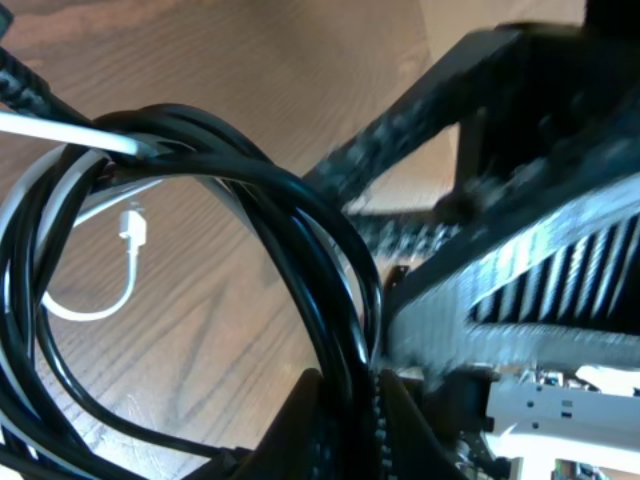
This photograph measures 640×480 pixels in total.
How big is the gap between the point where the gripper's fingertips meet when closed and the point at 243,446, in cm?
31.1

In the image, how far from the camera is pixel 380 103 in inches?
23.26

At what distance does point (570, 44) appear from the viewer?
0.101m

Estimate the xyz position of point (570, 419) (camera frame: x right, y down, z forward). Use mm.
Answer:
(209, 150, 345)

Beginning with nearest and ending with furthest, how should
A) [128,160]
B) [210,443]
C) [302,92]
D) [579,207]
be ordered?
[579,207], [128,160], [210,443], [302,92]

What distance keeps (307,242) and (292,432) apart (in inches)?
1.34

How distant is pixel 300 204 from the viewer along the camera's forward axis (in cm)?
8.3

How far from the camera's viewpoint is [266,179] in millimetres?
81

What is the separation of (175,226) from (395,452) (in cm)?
27.7

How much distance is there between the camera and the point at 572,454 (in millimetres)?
340

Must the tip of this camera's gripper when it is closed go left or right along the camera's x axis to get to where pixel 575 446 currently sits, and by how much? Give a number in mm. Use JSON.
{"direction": "right", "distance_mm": 201}

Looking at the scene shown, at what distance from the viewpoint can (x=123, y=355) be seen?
27.7 centimetres

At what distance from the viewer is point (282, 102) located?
0.411m

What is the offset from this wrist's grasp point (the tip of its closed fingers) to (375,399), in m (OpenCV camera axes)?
(0.004, -0.003, -0.012)

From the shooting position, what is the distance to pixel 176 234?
1.024 feet

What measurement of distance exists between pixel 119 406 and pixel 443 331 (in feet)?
0.856

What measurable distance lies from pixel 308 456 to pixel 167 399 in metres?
0.274

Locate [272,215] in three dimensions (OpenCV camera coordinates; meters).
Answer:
(-0.009, -0.005, 0.084)

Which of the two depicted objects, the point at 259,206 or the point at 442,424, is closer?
the point at 259,206

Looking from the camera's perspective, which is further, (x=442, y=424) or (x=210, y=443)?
(x=442, y=424)

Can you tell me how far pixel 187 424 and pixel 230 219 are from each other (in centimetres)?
15.5

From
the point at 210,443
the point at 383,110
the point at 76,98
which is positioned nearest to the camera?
the point at 76,98

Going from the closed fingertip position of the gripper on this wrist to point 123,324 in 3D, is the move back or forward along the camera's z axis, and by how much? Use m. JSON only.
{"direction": "forward", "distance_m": 0.183}

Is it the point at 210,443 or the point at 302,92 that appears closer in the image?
the point at 210,443

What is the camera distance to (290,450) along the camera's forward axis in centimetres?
6.2

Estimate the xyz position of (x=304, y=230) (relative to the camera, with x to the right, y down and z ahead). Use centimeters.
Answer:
(-0.3, -0.2, 8.5)
